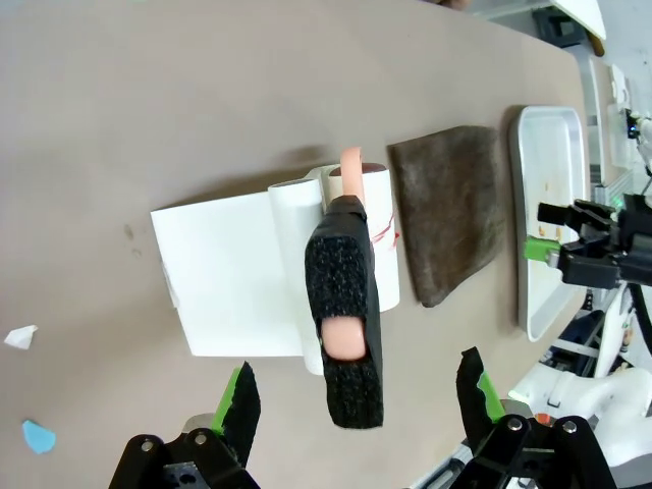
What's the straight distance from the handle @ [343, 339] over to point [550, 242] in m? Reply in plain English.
About 0.293 metres.
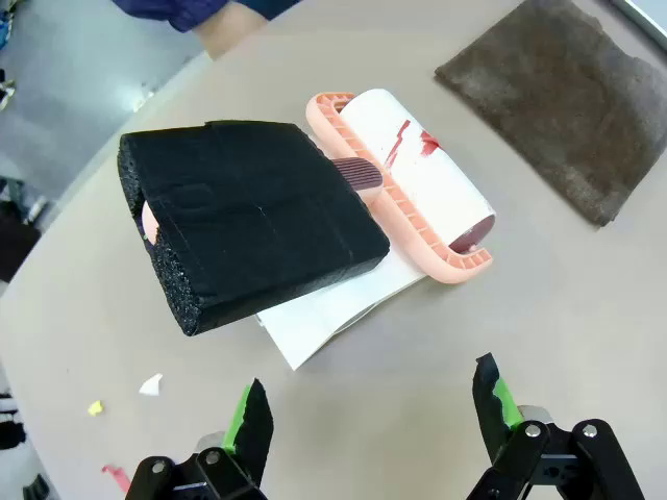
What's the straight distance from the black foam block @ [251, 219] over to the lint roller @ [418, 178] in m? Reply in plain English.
About 0.100 metres.
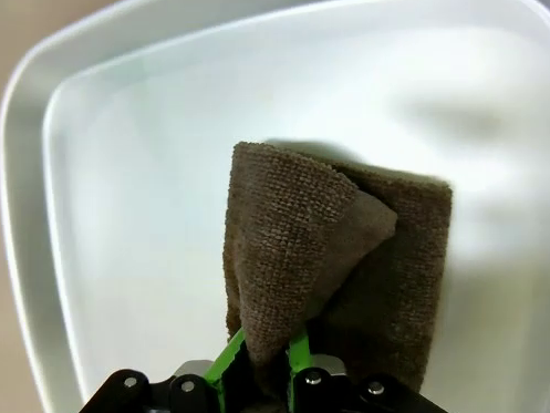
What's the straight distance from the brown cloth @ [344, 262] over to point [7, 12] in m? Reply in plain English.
About 0.287 metres.
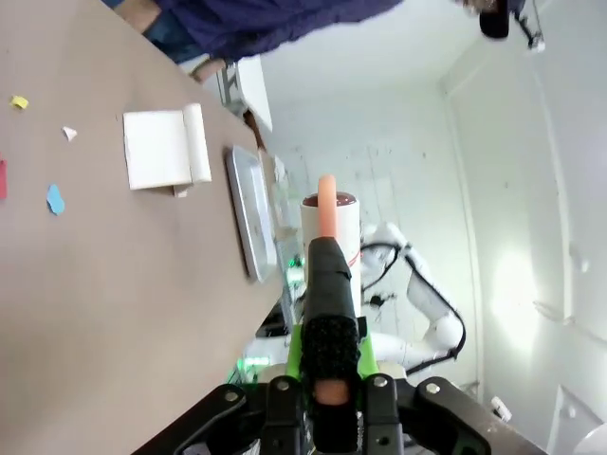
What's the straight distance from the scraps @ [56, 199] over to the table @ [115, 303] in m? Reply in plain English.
About 0.129 metres.
